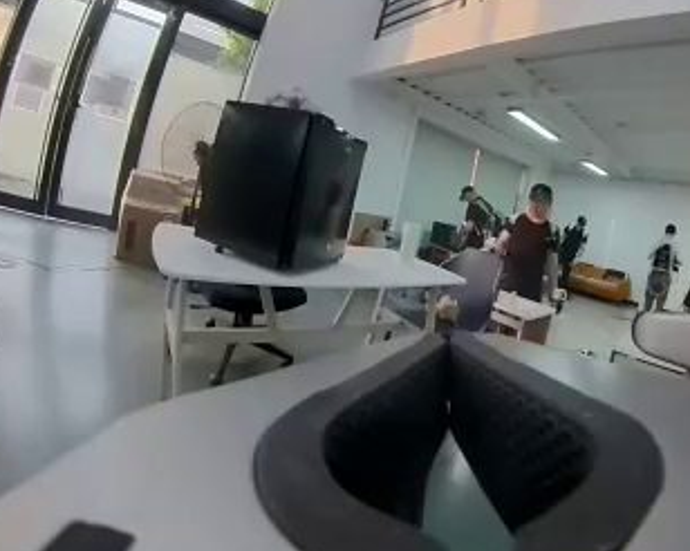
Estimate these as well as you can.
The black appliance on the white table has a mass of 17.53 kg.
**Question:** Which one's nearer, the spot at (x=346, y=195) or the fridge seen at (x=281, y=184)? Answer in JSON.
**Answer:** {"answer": "fridge seen at (x=281, y=184)"}

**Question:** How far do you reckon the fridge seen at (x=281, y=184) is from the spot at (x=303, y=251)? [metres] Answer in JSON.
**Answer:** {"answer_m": 0.22}

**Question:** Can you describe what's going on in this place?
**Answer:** This is a bright indoor workspace with white walls, a shiny floor and large glass doors on the left. A black box-like appliance that looks like a mini fridge sits on a white table, with an office chair and a standing fan nearby. Several people in dark tops are standing in the background, near an orange sofa.

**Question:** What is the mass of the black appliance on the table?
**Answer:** The black appliance has a mass of 17.53 kg.

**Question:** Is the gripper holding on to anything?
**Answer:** No, the gripper doesn't appear to be holding anything.

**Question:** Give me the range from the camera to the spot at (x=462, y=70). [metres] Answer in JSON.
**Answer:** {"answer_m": 3.19}

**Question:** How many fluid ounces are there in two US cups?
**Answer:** 16 US fluid ounces

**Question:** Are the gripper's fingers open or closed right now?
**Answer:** Closed, with the tips together

